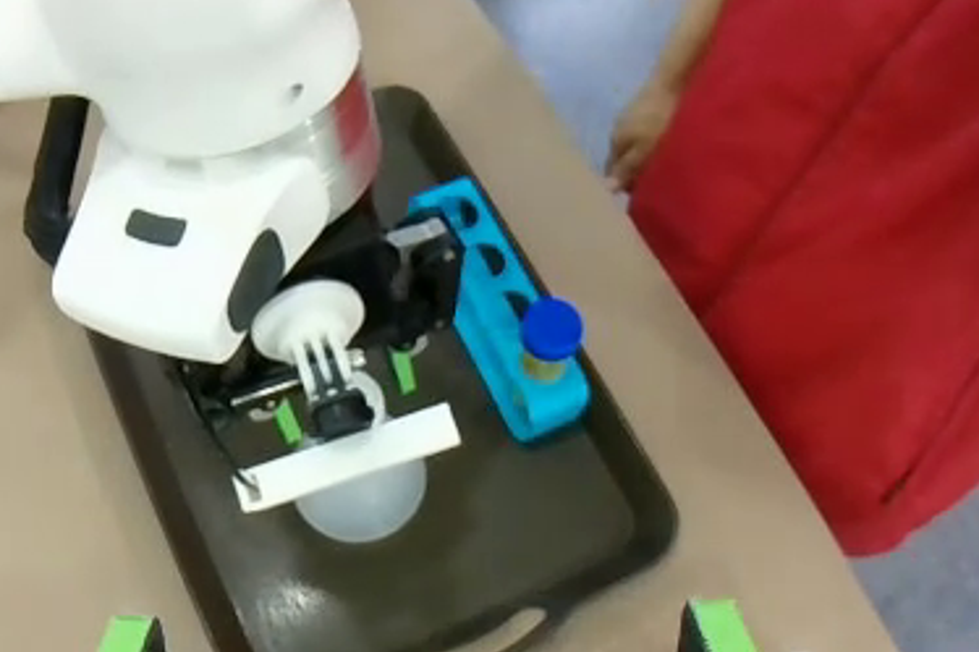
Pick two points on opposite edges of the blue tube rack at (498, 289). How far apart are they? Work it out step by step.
Actual size: about 17.4 cm
Opposite edges: (435, 188), (560, 427)
Apparent size = sqrt((560 - 435)^2 + (427 - 188)^2) = 270 px
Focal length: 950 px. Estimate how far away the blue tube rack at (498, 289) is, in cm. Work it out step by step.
Depth = focal length * actual size / apparent size = 950 * 17.4 / 270 = 61.2 cm
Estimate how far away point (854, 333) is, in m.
0.53
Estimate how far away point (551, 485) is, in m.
0.59
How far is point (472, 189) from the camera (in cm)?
61.1
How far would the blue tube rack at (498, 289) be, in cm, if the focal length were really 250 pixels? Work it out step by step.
Depth = focal length * actual size / apparent size = 250 * 17.4 / 270 = 16.1 cm
